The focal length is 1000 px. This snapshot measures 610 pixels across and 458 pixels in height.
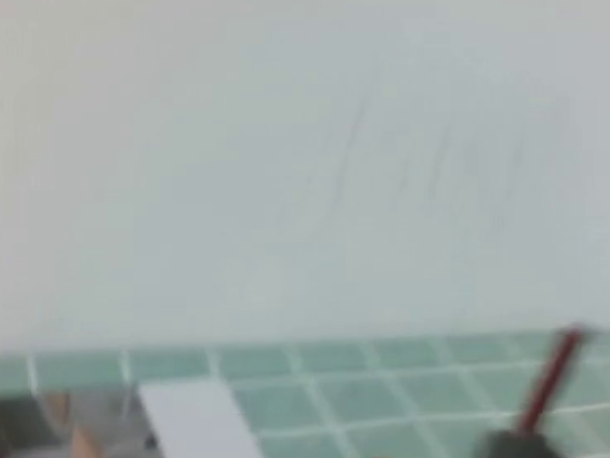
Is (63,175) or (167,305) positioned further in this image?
(167,305)

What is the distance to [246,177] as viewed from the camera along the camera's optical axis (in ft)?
1.822

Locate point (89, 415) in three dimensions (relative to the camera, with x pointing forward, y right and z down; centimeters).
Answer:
(54.0, -11.8, 10.2)

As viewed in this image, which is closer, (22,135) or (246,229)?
(22,135)

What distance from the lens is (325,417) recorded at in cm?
57.5

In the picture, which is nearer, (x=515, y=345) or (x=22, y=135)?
(x=22, y=135)

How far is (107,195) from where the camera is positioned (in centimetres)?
53.7

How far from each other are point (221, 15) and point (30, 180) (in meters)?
0.131

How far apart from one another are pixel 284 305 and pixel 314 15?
0.598ft

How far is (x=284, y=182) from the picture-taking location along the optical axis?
22.19 inches

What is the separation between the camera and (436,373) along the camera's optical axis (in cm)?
64.0

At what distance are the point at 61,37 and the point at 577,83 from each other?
28.9cm

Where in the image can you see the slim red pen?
(548, 378)

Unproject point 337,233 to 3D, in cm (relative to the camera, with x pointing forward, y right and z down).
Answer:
(59.1, 1.9, 0.2)

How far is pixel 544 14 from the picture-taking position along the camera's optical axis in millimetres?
552

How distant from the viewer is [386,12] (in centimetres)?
52.3

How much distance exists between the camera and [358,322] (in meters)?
0.631

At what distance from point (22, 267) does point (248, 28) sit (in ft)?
0.587
